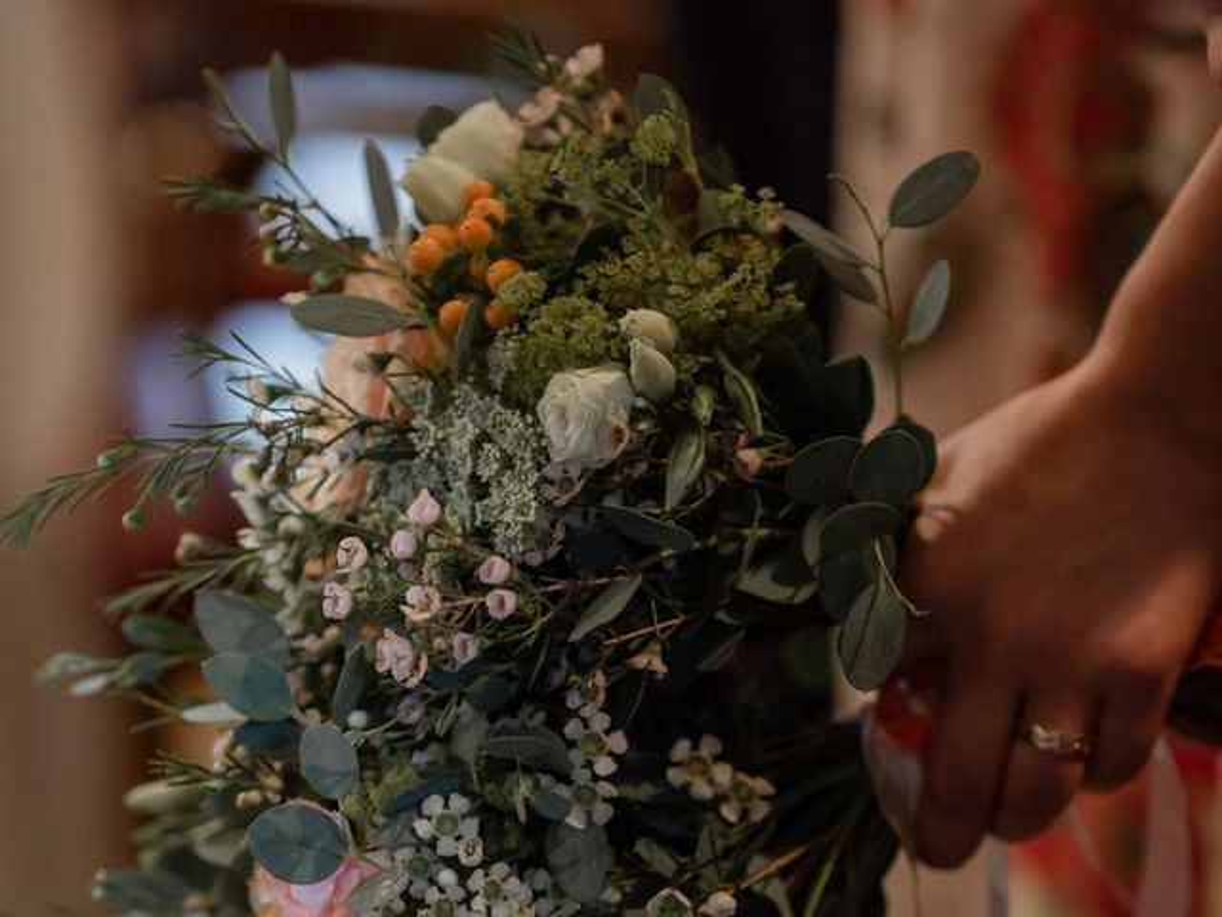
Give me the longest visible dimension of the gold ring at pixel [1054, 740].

approx. 0.019 m

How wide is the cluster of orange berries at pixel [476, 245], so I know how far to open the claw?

approx. 0.029 m

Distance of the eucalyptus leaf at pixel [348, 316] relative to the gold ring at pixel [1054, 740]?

approx. 0.215 m

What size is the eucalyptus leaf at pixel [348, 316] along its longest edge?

approx. 0.030 m

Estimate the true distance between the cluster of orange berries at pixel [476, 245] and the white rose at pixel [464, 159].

approx. 0.042 m

